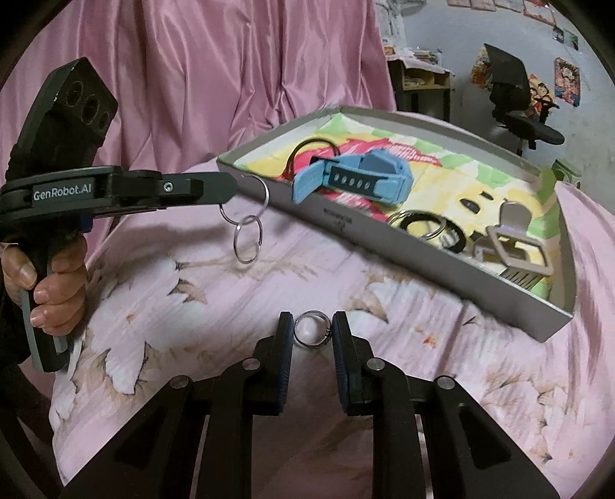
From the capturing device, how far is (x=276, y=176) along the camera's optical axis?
24.6 centimetres

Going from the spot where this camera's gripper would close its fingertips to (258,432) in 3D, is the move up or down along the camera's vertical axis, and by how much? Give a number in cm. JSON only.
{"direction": "down", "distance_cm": 4.6}

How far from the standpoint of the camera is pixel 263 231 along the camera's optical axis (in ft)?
0.596

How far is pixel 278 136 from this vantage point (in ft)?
0.948

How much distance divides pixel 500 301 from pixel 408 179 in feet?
0.369

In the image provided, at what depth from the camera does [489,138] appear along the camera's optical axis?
1297 millimetres

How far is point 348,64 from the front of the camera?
72.0 centimetres

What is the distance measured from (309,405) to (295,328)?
0.044 m

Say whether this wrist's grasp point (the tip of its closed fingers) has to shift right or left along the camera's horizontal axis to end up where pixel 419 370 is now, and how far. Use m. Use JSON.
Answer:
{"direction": "right", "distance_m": 0.056}

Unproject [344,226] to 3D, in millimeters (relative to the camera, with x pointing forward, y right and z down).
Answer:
(162, 25, -23)

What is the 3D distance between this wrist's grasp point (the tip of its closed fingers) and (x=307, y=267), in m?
0.041

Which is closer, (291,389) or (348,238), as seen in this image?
(291,389)

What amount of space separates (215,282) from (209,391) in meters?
0.087

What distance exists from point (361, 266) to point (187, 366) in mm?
124

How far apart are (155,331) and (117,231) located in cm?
16.8

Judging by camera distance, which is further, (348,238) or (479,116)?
(479,116)

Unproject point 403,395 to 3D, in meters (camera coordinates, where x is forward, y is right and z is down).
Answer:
(0.061, 0.030, 0.043)

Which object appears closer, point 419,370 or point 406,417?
point 406,417

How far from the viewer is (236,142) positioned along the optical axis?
1.679 feet

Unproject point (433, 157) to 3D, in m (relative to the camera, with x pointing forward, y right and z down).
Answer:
(0.254, 0.160, -0.132)

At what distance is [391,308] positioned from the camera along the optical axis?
0.135 meters

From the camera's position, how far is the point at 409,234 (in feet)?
0.421

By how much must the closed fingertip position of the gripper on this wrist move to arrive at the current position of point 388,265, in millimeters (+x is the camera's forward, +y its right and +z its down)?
(25, 52, -32)

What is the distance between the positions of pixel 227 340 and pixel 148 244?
12.5 cm

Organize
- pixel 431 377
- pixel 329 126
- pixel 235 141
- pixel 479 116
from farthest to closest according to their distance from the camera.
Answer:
pixel 479 116 > pixel 235 141 > pixel 329 126 > pixel 431 377

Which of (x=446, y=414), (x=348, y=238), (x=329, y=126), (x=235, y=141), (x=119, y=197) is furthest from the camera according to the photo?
(x=235, y=141)

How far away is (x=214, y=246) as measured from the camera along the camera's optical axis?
0.168 metres
